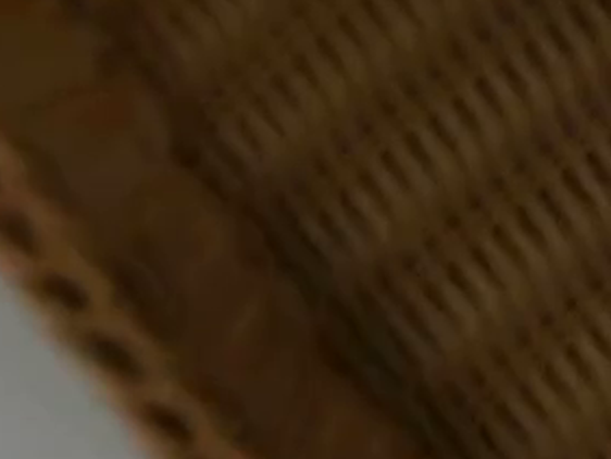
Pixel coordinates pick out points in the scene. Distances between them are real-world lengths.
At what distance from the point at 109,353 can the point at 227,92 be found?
0.242 feet

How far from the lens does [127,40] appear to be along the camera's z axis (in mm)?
258

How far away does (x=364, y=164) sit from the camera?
250 millimetres

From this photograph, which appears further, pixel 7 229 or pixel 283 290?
pixel 283 290

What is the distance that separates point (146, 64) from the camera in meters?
0.258

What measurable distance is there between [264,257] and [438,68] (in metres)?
0.048

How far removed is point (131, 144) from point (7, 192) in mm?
46

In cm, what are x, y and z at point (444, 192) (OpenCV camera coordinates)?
(2.6, -0.7, 24.8)

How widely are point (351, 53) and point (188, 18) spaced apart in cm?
3.2

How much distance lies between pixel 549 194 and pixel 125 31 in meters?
0.086

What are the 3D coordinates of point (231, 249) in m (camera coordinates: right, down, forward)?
(-0.014, 0.004, 0.245)

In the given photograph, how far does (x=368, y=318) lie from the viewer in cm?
24.7

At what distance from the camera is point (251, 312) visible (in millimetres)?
237

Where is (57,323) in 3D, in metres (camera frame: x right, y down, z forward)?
(-0.037, 0.014, 0.199)

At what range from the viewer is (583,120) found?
24.5cm

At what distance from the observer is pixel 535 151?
246 millimetres

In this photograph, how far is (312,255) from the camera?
0.250 meters

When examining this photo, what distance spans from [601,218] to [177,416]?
3.59 inches

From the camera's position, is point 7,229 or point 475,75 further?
point 475,75

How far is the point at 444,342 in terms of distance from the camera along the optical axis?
244 mm

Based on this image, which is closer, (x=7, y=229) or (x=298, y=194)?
(x=7, y=229)
